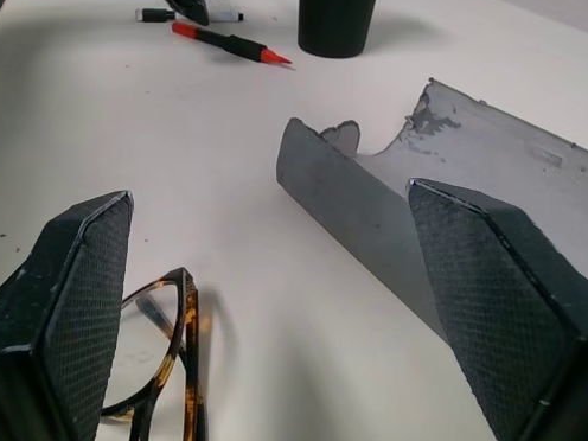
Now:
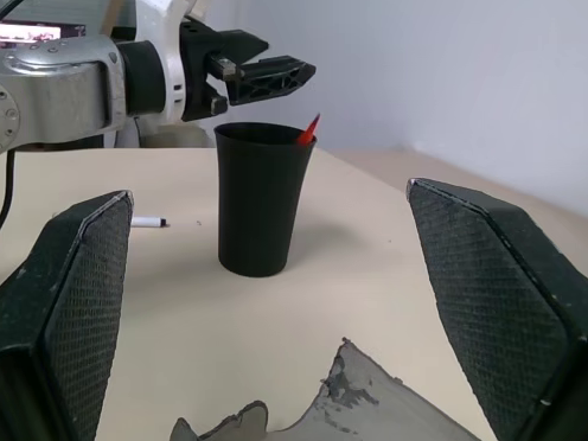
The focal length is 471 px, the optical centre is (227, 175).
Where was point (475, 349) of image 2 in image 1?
on the gripper
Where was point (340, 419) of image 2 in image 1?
[423, 145]
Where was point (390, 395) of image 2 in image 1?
[473, 116]
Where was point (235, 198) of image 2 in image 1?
out of view
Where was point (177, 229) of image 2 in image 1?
[254, 24]
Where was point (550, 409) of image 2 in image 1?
on the gripper
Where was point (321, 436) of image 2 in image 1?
[405, 158]
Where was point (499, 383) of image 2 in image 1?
on the gripper
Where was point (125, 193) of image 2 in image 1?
on the gripper
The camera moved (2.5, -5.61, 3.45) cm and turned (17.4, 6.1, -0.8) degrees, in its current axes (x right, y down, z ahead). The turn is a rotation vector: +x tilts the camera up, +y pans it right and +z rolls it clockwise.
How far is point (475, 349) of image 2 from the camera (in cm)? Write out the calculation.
Same point in image 1: it moves with the camera, so can't triangulate
Estimated depth ≈ 7.6 cm
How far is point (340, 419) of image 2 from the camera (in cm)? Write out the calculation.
Same point in image 1: (423, 145)
Lens distortion: small
Corrected for the turn = (423, 145) rotated by (-17.4, -6.1, 0.8) degrees = (370, 291)
Parallax in y = 291 - 419 = -128 px
Pixels from centre = 291 - 175 = 116 px
Depth = (focal length * move down - pixels from centre * move ahead) / parallax = (471 * (-5.61) - 116 * 3.45) / (-128) = (-2642.31 - 400.2) / (-128) = -3042.51 / (-128) = 23.8 cm
